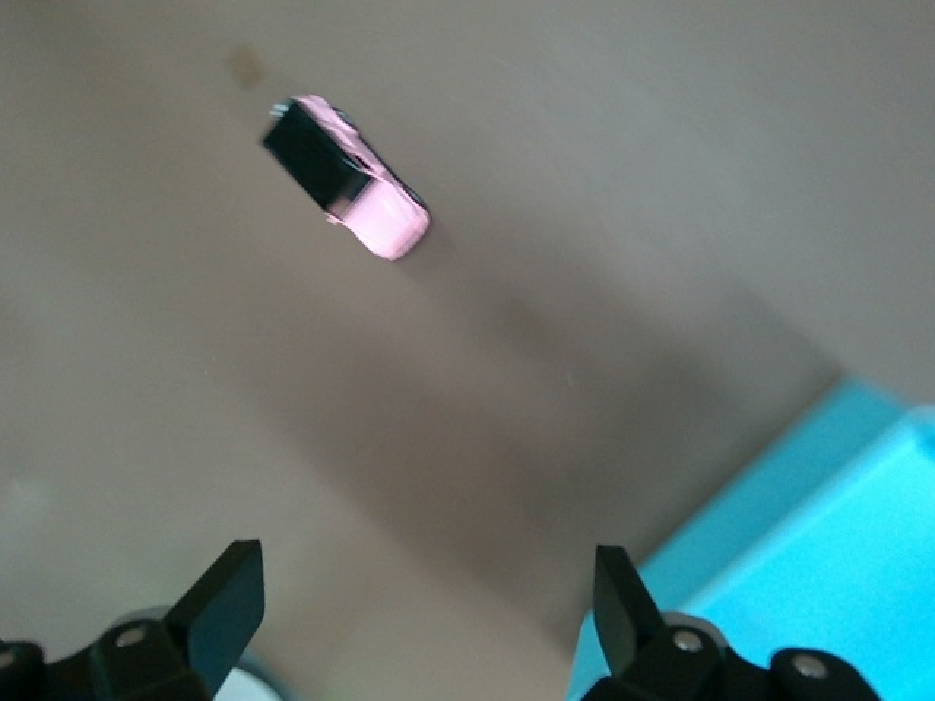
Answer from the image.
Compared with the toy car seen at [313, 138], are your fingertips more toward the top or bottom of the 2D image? Bottom
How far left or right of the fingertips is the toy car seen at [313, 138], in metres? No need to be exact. Left by 0.10 metres
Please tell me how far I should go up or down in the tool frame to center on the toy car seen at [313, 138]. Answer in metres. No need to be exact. Up by 0.18 metres
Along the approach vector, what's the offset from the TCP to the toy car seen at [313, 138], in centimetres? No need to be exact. 25 centimetres
